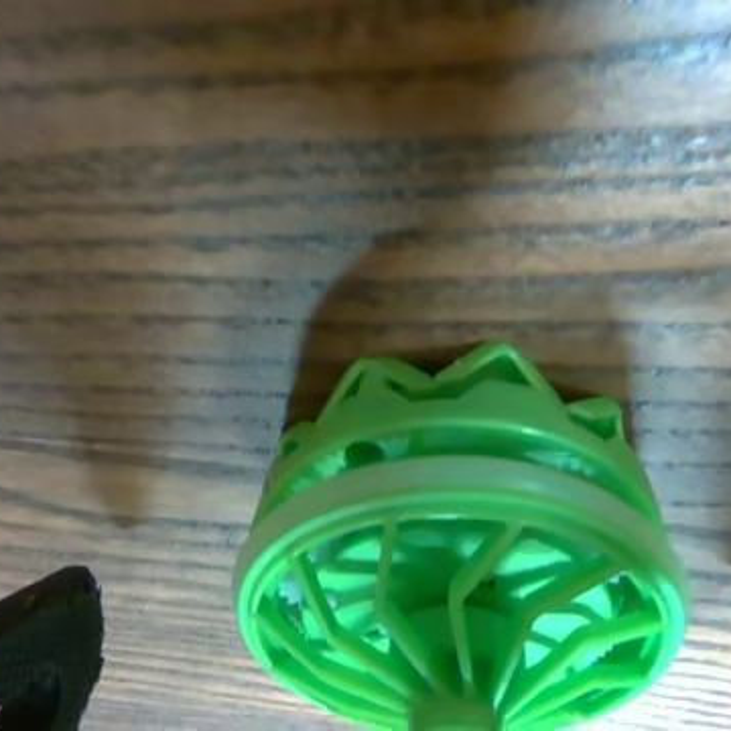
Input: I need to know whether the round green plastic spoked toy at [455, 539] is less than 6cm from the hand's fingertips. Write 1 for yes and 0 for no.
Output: 1
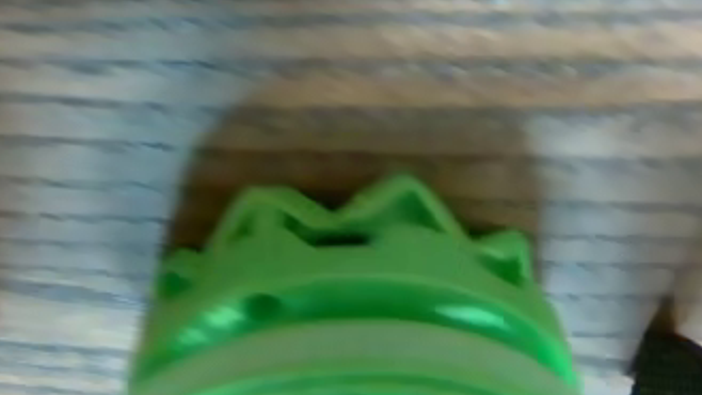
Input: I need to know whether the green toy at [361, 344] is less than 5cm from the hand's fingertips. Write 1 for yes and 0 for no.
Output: 1
